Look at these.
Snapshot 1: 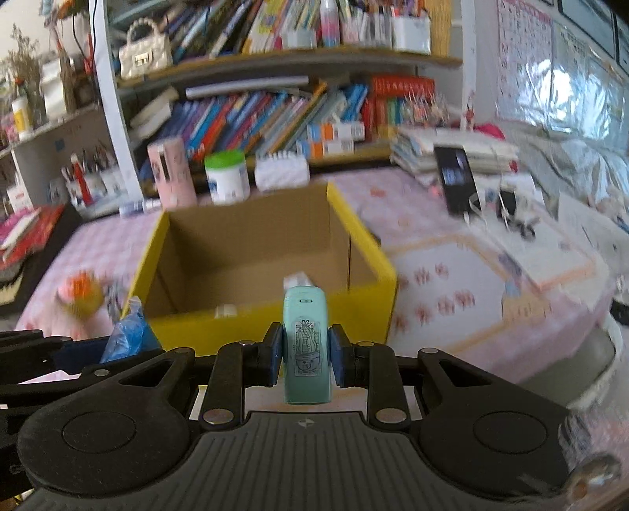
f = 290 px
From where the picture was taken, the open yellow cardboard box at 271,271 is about 44.8 cm away.
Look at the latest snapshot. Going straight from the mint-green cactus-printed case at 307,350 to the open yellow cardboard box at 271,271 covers 32.6 cm.
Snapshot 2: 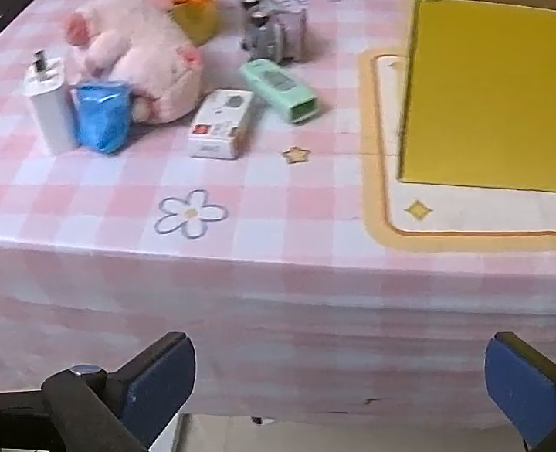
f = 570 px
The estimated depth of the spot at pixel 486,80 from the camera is 27.9 cm.
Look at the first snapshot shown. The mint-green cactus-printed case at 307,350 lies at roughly 12.7 cm from the camera.
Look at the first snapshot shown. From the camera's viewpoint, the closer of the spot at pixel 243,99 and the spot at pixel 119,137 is the spot at pixel 119,137.
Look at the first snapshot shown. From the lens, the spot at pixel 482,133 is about 72.9 cm away.
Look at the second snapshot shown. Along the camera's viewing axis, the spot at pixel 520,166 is 31.7 cm out.
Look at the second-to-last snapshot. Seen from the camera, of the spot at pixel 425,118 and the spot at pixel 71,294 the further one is the spot at pixel 425,118.
